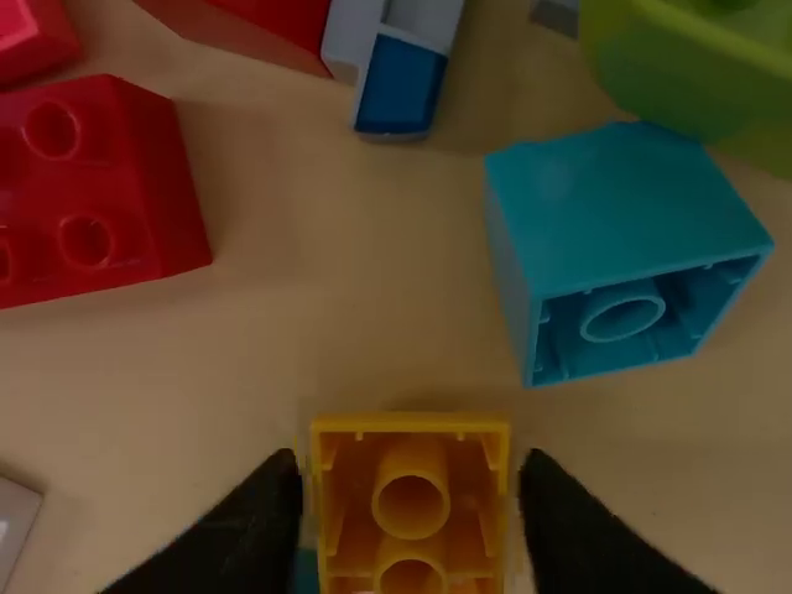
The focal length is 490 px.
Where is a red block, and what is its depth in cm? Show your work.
Pixel: (118, 186)
Endpoints: (67, 81), (107, 289)
Size in the image = √((107 - 67)² + (289 - 81)²) = 212 px
Physical size ≈ 3.3 cm
Depth = focal length · physical size / size in the image = 490 · 3.3 / 212 = 7.6 cm
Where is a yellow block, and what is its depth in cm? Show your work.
Pixel: (411, 425)
Endpoints: (311, 503), (506, 503)
Size in the image = 506 - 311 = 195 px
Physical size ≈ 3.4 cm
Depth = focal length · physical size / size in the image = 490 · 3.4 / 195 = 8.5 cm
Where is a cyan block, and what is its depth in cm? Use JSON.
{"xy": [625, 204], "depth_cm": 7.0}
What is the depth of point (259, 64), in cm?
9.0
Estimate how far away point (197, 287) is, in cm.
9.9
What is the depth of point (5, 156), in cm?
7.7
